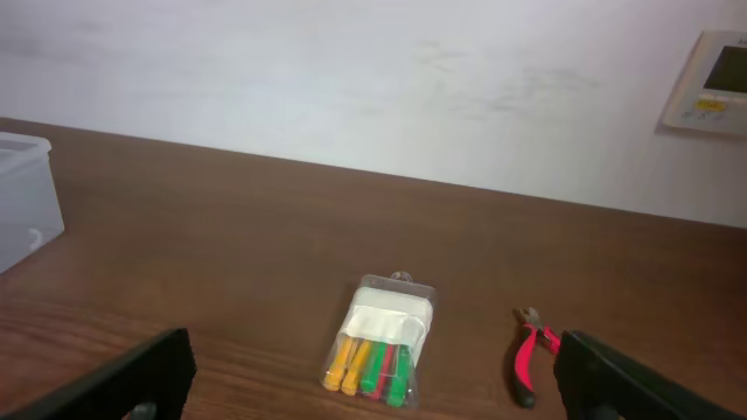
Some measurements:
(1) What's the distance from the claw tips to the container at (x=32, y=226)?
[1] 42.2 cm [2] 27.4 cm [3] 65.0 cm
Solution: 1
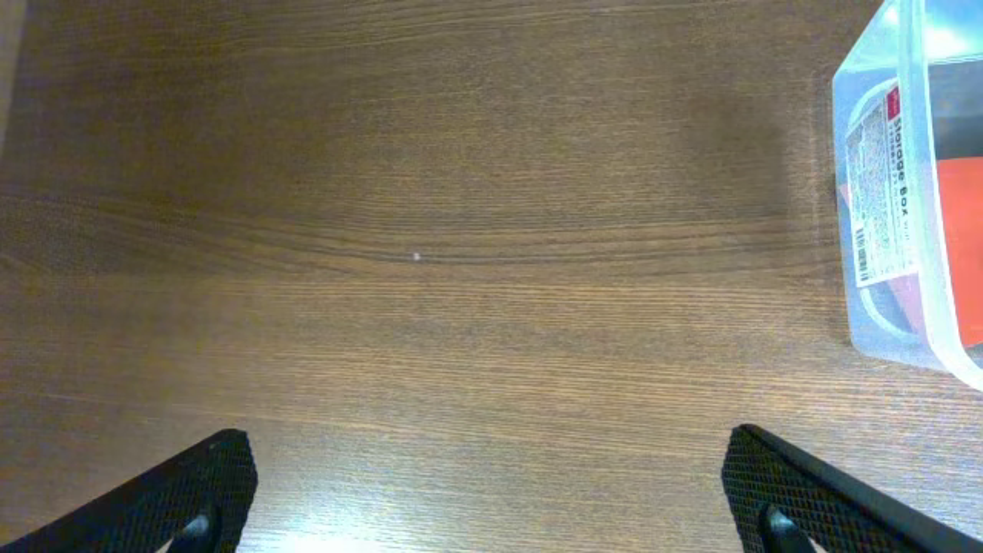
(2) What's the distance from the claw tips to the container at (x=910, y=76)?
[1] 44.8 cm [2] 10.8 cm [3] 22.0 cm
Solution: 3
